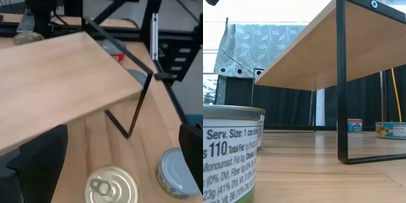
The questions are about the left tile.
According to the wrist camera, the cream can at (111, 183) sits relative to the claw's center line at 6 inches down.
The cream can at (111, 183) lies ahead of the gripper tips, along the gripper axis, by 5 inches.
